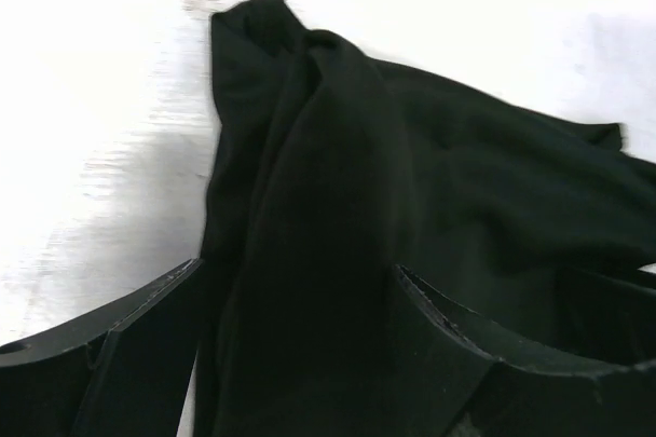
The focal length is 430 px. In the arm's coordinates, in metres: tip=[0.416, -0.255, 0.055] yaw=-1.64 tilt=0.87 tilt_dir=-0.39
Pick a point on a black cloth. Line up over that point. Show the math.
Black cloth: pixel (360, 165)
Spot straight below the gripper: (285, 266)
Gap right in the image: about 0.026 m
Gap up in the image: about 0.039 m
Image right, in the arm's axes = (cos(yaw), sin(yaw)) = (cos(-1.64), sin(-1.64)) = (-0.069, -0.998)
Image up, in the arm's axes = (-sin(yaw), cos(yaw)) = (0.998, -0.069)
Move = gap right * image right + gap up * image up = 0.026 * (-0.069, -0.998) + 0.039 * (0.998, -0.069) = (0.037, -0.029) m
New position = tip + move = (0.416, -0.255) + (0.037, -0.029) = (0.453, -0.284) m
Distance to move = sqrt(0.037^2 + (-0.029)^2) = 0.047 m
Lined up before moving (within 0.02 m)? 0.047 >= 0.02, so no
